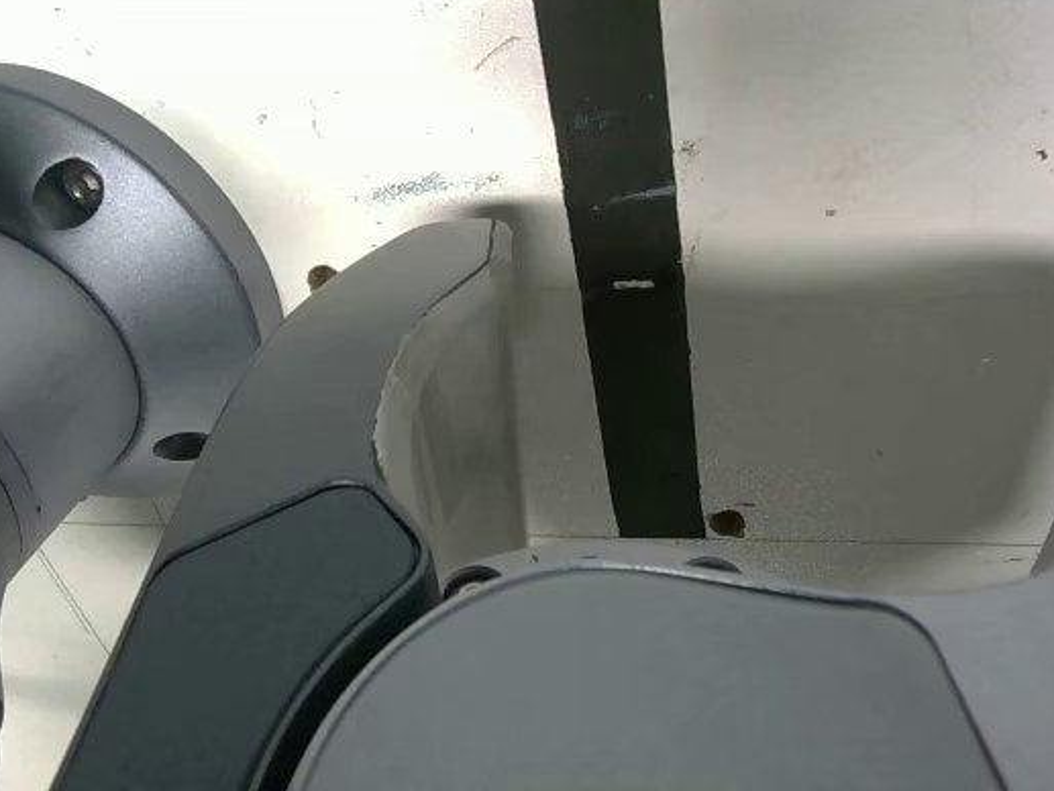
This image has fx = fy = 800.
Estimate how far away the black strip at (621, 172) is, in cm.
13.8
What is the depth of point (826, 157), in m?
0.134
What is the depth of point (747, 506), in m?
0.177
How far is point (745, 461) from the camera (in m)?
0.171
